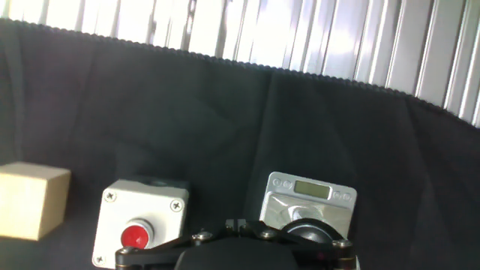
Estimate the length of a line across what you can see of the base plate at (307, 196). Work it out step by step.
Physical span ≈ 10.5 cm
Opposite edges: (264, 197), (352, 216)
Span in pixels = √((352 - 264)² + (216 - 197)²) = 90 px
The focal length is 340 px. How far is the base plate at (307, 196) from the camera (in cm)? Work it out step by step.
Depth = focal length × physical span / span in pixels = 340 × 10.5 / 90 = 39.7 cm
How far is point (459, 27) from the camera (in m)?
0.406
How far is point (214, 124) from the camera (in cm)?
39.0
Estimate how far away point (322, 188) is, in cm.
39.1
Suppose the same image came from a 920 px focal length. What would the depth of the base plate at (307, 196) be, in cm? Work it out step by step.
Depth = focal length × physical span / span in pixels = 920 × 10.5 / 90 = 107.3 cm
